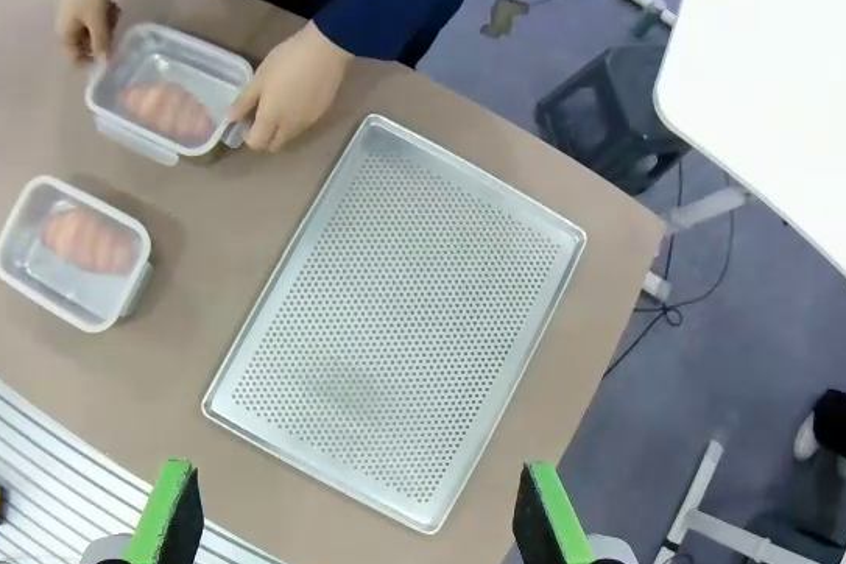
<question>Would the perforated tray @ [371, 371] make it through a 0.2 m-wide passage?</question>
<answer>no</answer>
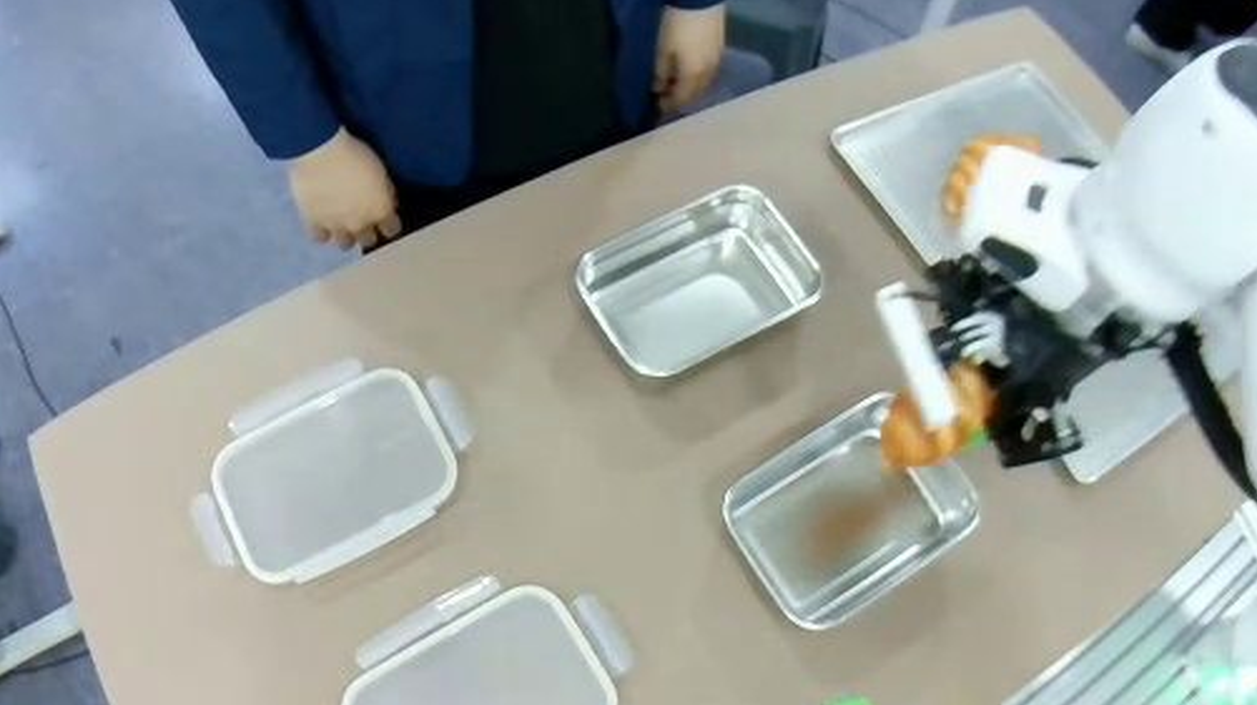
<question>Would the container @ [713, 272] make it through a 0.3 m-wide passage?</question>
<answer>yes</answer>
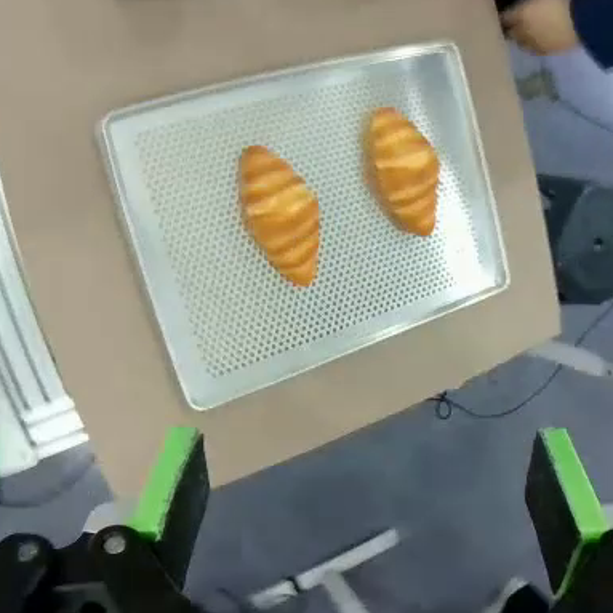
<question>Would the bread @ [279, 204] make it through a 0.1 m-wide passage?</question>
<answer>yes</answer>
